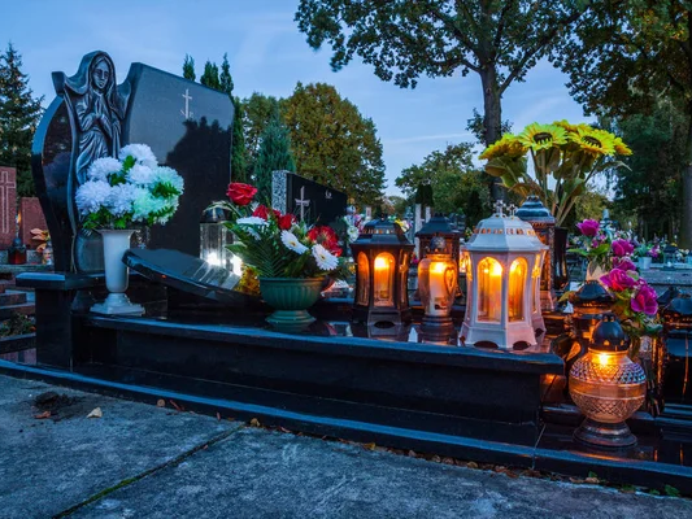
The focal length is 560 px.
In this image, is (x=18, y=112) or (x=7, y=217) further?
(x=18, y=112)

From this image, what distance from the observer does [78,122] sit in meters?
4.86

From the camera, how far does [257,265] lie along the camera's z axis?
13.3 feet

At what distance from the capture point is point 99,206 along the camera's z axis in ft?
13.9

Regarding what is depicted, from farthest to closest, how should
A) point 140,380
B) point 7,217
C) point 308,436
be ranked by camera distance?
point 7,217 → point 140,380 → point 308,436

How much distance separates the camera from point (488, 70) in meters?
20.2

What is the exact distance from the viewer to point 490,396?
9.73 ft

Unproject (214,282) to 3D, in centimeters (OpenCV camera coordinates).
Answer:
(-109, 19, 467)

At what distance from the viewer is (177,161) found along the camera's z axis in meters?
6.15

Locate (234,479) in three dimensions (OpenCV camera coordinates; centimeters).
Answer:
(-51, 100, 255)

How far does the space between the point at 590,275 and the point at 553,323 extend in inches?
26.4

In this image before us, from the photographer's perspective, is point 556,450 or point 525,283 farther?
point 525,283

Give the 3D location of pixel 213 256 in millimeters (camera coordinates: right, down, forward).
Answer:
(-1609, -39, 6838)

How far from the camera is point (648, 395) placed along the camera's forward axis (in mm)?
3271

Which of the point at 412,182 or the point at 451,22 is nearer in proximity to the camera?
the point at 451,22

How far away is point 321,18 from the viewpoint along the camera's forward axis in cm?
2049

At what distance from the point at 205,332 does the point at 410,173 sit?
1934 inches

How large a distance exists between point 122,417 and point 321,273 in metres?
1.61

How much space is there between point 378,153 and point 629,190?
56.0 feet

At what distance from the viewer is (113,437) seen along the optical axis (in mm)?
3081

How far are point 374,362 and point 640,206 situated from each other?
3466 cm

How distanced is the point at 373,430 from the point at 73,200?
10.9ft

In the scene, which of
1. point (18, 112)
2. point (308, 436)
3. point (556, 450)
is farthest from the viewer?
point (18, 112)
